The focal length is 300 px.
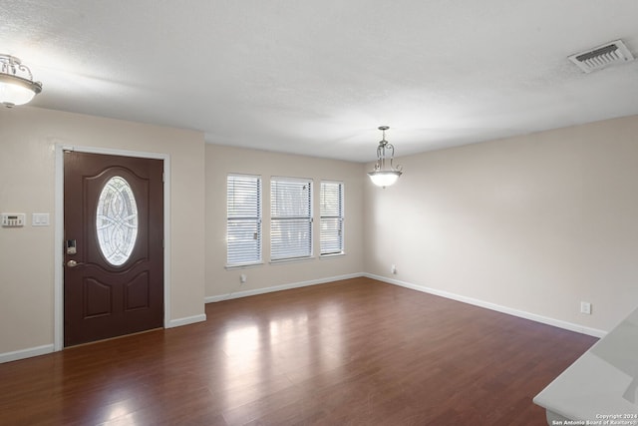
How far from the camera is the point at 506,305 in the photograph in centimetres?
439

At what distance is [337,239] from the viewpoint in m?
6.47

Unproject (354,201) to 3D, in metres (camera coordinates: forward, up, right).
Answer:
(6.66, 0.27, 0.79)

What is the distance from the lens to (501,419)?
213 cm

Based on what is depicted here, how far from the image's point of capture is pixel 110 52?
2041 millimetres

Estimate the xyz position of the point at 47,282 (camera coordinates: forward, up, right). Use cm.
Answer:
(313, -73, -285)

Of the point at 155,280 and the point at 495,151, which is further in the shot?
the point at 495,151

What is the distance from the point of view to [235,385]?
254 centimetres

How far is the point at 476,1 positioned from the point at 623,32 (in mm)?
1066

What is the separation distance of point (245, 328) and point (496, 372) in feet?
9.07

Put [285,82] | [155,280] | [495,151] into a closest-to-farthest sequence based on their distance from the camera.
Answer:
[285,82], [155,280], [495,151]

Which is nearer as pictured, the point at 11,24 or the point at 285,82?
the point at 11,24

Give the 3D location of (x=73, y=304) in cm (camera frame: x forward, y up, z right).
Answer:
(326, -100, -269)

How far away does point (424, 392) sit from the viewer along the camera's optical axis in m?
2.45

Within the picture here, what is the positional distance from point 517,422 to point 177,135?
4.46 m

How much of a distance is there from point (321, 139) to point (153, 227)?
8.52ft

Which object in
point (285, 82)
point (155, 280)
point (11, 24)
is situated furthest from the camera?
point (155, 280)

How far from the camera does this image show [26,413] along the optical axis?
7.18 ft

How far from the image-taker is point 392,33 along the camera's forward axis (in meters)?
1.82

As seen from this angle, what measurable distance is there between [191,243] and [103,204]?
3.58ft

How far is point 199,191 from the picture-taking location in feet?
13.3

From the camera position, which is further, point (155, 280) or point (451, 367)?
point (155, 280)

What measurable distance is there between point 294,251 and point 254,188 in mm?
1462
